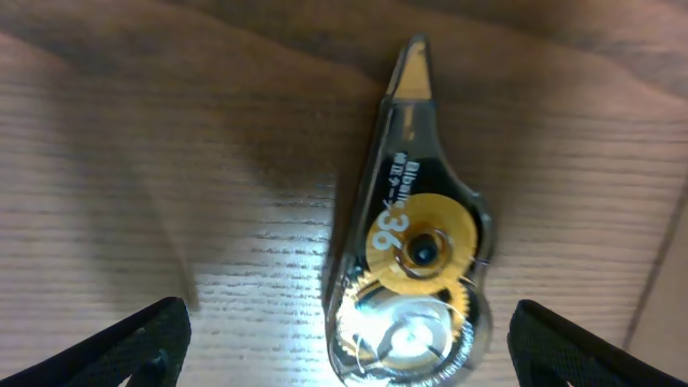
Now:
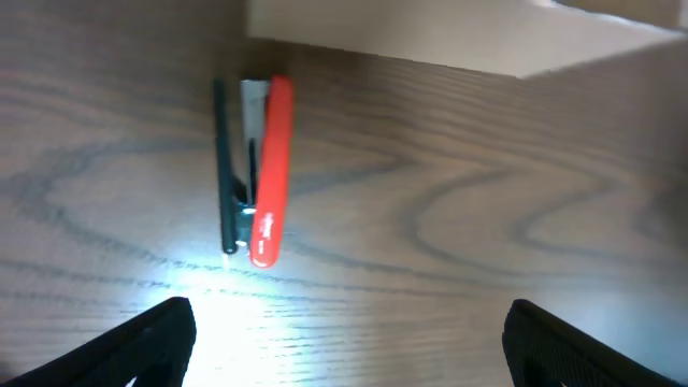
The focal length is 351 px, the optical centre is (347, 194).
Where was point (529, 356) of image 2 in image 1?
on the gripper
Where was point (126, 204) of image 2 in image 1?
out of view
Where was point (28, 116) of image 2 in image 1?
out of view
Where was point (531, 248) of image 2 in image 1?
out of view
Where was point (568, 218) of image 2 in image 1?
out of view
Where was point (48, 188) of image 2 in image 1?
out of view
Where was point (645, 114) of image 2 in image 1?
out of view
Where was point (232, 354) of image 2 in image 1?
out of view
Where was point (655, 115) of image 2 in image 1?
out of view
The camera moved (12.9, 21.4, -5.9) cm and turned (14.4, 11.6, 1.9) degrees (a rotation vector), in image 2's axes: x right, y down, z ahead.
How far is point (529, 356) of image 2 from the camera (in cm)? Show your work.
Same point in image 1: it moves with the camera, so can't triangulate
Depth ≈ 8.3 cm
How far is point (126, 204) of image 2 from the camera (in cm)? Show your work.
Same point in image 1: out of view, so can't triangulate
Depth ≈ 18.2 cm
